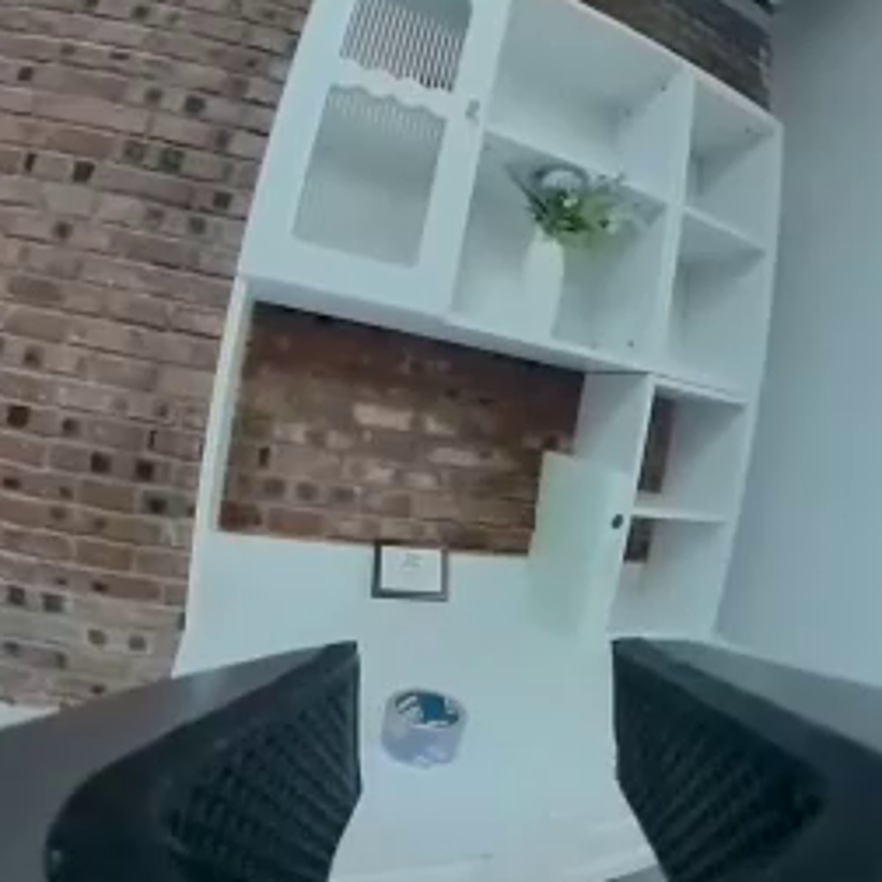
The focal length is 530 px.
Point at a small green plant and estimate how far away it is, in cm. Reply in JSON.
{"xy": [582, 208], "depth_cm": 87.8}
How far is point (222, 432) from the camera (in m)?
0.754
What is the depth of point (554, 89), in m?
1.133
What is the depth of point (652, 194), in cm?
96.6
